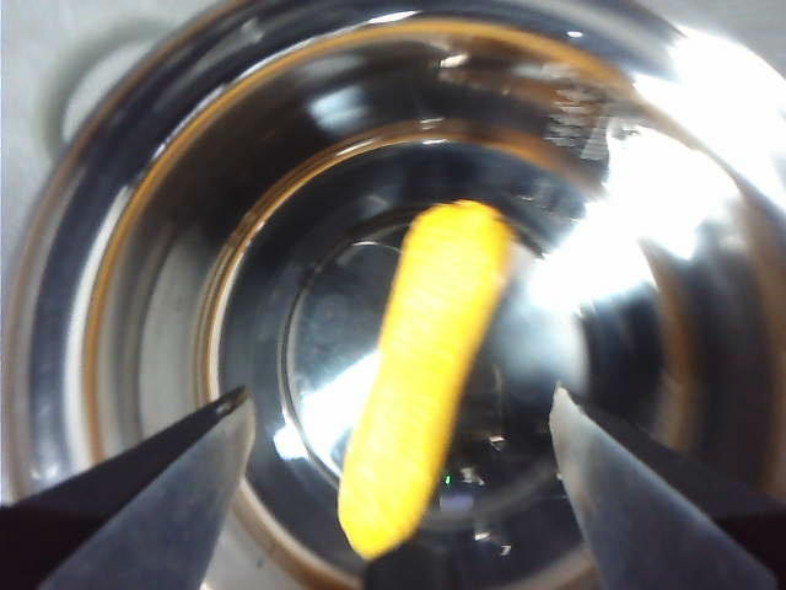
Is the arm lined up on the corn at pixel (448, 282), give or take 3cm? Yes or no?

yes

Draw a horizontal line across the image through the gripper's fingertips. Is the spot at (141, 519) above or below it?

In the image, the spot at (141, 519) is below the gripper's fingertips.

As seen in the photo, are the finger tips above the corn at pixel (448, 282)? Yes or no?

No.

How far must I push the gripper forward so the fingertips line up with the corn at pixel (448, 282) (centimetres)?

6.9cm more.

